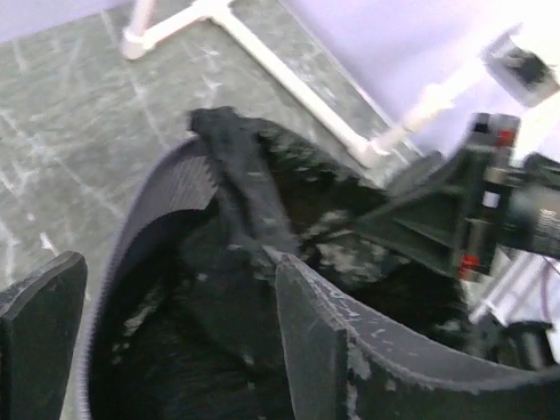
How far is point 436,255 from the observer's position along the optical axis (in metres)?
0.37

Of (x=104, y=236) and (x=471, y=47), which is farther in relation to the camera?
(x=471, y=47)

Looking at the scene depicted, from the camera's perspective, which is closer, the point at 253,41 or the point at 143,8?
the point at 143,8

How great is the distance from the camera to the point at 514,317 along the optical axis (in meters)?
0.83

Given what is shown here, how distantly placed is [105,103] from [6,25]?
16.8 cm

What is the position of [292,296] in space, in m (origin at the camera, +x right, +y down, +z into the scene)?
(0.002, 0.021, 0.122)

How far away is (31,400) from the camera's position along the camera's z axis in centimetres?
9.4

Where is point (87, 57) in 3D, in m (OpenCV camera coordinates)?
(-0.281, -0.223, 0.679)

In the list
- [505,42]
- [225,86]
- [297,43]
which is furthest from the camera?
[297,43]

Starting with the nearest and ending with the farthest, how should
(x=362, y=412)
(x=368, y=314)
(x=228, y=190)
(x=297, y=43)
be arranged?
(x=362, y=412) < (x=368, y=314) < (x=228, y=190) < (x=297, y=43)

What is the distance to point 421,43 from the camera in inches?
33.52

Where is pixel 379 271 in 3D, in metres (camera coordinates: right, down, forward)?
(0.073, 0.046, 0.390)

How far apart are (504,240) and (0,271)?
1.581ft

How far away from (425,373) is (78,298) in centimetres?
9.6

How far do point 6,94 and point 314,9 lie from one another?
58.9cm

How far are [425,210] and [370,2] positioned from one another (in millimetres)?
623

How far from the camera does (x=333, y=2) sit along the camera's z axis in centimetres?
91.0

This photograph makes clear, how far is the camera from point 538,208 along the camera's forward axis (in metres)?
0.32

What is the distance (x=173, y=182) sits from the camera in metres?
0.31

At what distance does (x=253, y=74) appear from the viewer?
812 mm

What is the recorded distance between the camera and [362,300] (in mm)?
398

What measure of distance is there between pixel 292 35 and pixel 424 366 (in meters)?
0.89
